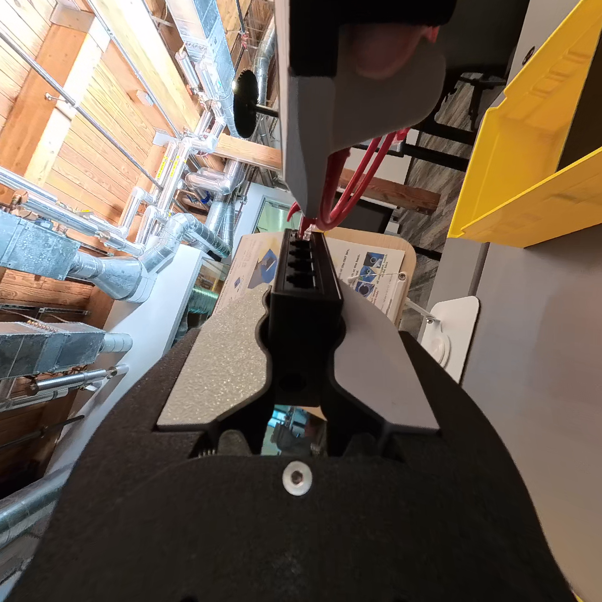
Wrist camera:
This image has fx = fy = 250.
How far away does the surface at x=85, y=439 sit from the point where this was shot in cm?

about 270.0 centimeters

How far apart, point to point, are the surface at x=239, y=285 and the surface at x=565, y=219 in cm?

about 54.7 centimeters

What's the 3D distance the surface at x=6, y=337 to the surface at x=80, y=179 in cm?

about 162.1 centimeters

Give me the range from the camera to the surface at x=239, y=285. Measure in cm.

about 60.2 centimeters

